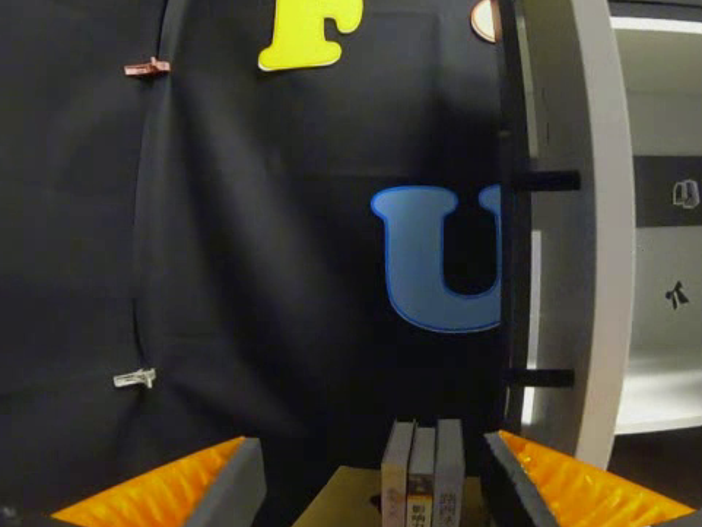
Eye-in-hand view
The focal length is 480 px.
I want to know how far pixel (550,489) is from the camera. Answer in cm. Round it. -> 11 centimetres.
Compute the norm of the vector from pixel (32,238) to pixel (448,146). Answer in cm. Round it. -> 77 centimetres.
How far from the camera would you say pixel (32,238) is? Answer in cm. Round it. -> 65 centimetres.
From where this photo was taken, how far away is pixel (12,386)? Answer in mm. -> 578 millimetres.
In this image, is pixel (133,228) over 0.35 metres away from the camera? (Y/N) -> Y.
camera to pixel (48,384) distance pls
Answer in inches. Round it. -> 26 inches.
